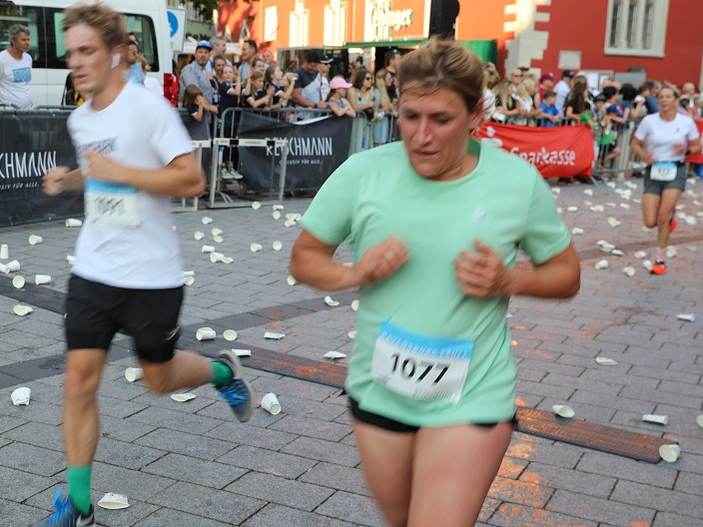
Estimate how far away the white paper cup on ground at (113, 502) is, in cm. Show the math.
Edge pixels: (97, 501), (130, 504)
True size: about 13.0 cm
Apparent size = sqrt((130 - 97)^2 + (504 - 501)^2) = 33 px
Focal length: about 1030 px
Depth = focal length * true size / apparent size = 1030 * 13.0 / 33 = 405.8 cm
